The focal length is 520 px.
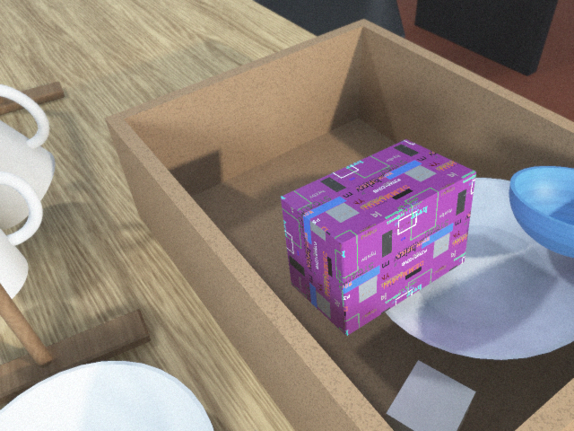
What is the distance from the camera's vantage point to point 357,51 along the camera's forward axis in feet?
1.902

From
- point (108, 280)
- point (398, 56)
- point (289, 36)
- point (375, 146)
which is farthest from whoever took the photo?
point (289, 36)

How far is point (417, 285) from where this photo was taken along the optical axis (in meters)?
0.366

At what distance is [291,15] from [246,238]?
974 millimetres

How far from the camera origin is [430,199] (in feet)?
1.081

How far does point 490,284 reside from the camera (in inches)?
15.44

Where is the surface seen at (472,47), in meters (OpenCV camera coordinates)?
(0.729, -0.662, 2.060)

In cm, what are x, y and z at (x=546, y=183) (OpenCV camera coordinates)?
(19.8, -2.4, 39.9)

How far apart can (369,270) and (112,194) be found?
35.0 cm

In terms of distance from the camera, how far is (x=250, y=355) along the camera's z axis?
389 mm

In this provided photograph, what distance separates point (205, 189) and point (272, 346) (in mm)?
274

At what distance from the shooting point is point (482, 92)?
468 millimetres

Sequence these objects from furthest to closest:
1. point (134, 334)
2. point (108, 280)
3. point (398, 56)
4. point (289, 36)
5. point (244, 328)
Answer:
point (289, 36), point (398, 56), point (108, 280), point (134, 334), point (244, 328)

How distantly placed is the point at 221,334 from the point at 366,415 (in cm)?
20.1

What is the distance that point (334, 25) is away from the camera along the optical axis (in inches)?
50.14

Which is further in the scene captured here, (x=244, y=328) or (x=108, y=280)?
(x=108, y=280)

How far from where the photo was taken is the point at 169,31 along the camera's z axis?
852mm

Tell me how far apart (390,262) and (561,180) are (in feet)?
0.547

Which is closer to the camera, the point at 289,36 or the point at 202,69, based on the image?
the point at 202,69

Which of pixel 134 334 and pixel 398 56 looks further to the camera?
pixel 398 56

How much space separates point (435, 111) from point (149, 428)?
0.389 m

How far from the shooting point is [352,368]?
0.405m

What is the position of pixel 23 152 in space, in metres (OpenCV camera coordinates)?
(-0.237, -0.057, 0.471)
